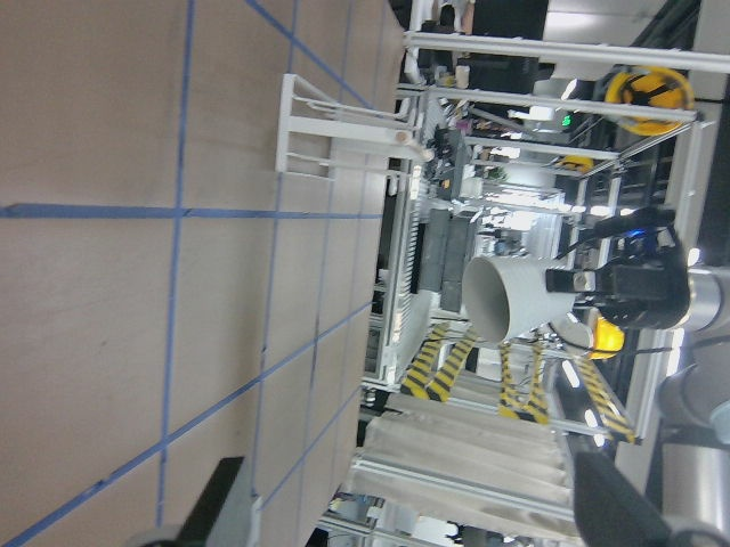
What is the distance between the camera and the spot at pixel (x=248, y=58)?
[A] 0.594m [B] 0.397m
[A] 0.594m
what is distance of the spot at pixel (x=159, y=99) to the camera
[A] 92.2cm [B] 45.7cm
[B] 45.7cm
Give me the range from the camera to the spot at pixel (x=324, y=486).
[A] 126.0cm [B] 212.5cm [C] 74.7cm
[A] 126.0cm
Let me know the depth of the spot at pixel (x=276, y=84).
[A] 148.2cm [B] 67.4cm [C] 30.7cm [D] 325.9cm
[B] 67.4cm
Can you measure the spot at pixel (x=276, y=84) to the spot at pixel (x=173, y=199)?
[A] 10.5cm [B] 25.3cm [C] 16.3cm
[B] 25.3cm
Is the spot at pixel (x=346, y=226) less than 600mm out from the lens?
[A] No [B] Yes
[A] No
